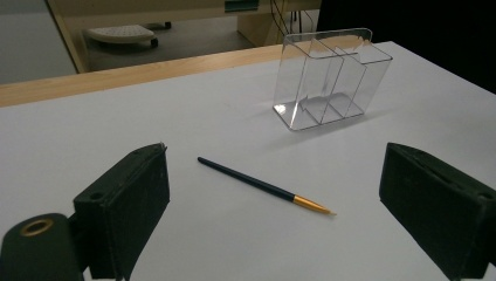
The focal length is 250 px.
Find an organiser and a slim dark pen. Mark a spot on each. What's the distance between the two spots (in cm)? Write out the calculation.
Organiser: at (332, 67), depth ≈ 27.4 cm
Slim dark pen: at (255, 183), depth ≈ 25.7 cm
Offset across the image ≈ 14.8 cm
Depth offset = 27.4 - 25.7 = 1.7 cm
Straight-line distance = √(offset across the image² + depth offset²) = √(14.8² + 1.7²) = 14.9 cm
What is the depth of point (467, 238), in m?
0.062
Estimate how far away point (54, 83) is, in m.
0.390
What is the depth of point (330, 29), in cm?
143.3
